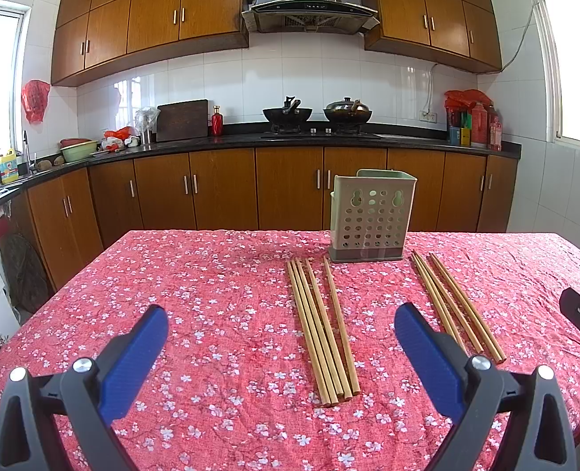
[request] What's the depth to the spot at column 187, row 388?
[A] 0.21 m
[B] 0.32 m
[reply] A
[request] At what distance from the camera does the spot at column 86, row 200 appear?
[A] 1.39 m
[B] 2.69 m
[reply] A
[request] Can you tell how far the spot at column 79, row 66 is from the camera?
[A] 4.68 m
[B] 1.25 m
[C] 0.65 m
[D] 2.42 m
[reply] B
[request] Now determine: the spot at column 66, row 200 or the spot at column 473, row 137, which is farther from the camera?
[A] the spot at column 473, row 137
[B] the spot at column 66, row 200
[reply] A
